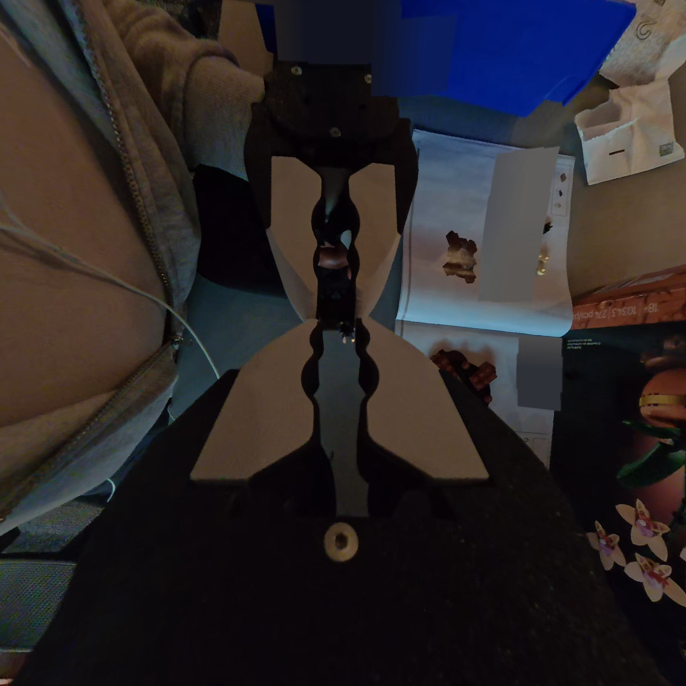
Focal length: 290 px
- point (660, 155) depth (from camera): 0.307 m
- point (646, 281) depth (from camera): 0.249 m
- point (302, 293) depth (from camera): 0.145 m
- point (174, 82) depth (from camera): 0.201 m
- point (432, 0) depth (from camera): 0.205 m
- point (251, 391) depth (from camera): 0.085 m
